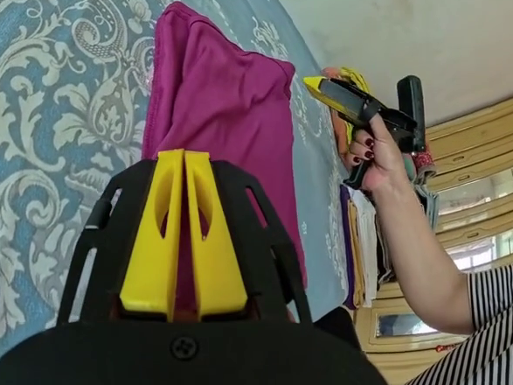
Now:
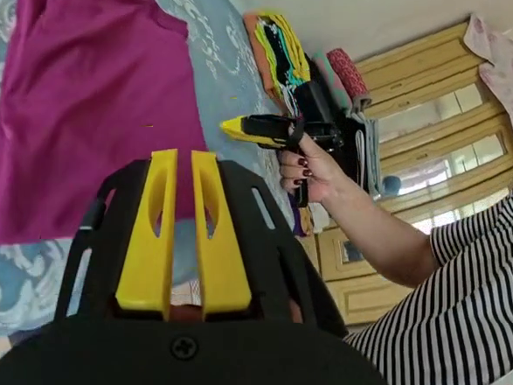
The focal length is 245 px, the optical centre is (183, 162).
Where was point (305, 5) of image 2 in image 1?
[383, 67]
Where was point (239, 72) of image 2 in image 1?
[320, 135]
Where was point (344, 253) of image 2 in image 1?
[378, 326]
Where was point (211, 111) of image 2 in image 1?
[303, 183]
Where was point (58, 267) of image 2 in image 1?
hidden
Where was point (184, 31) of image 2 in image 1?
[286, 95]
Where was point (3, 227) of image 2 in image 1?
hidden
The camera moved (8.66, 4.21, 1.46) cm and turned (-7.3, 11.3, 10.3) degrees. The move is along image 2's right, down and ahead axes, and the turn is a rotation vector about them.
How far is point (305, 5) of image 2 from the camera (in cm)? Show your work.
Same point in image 1: (383, 67)
Lens distortion: too large to triangulate
Estimated depth ≈ 110.3 cm
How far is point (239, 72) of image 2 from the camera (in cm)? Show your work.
Same point in image 1: (320, 135)
Lens distortion: too large to triangulate
Estimated depth ≈ 74.8 cm
